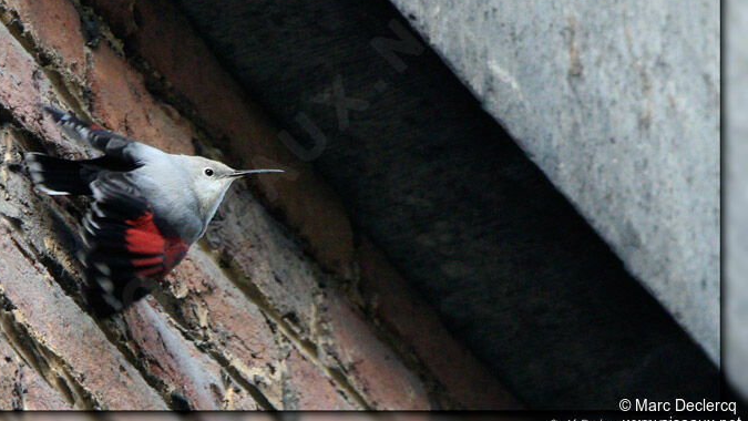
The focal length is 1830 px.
| the bird at [131, 207] ↔ the surface at [378, 6] distance | 0.23 m. |
| range offset the surface at [430, 224] behind the bird at [131, 207] | 0.19 m. |
| estimated depth of the surface at [582, 344] | 1.39 m. |
| the surface at [530, 339] depth value | 1.41 m. |
